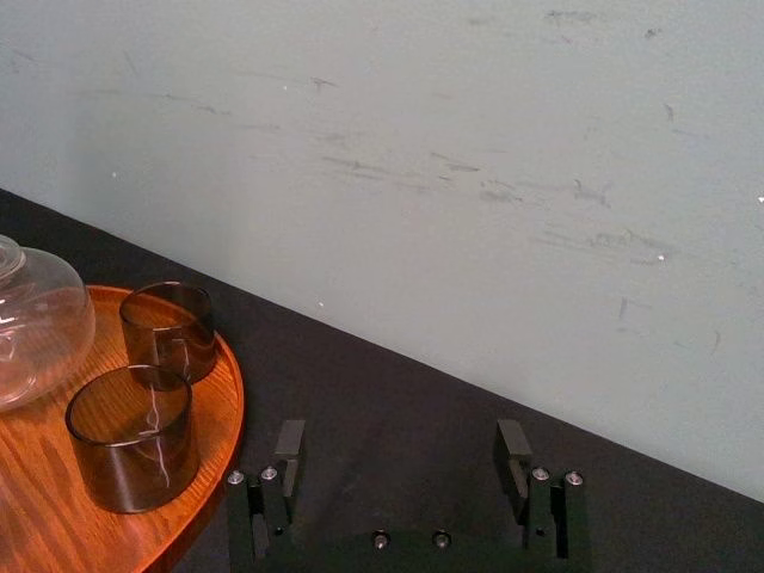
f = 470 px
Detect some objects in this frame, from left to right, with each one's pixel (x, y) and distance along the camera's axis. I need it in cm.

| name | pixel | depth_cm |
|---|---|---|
| clear glass teapot | [47, 312] | 32.0 |
| round wooden tray | [49, 522] | 26.1 |
| smoked glass cup | [131, 433] | 30.9 |
| smoked glass cup | [170, 325] | 38.8 |

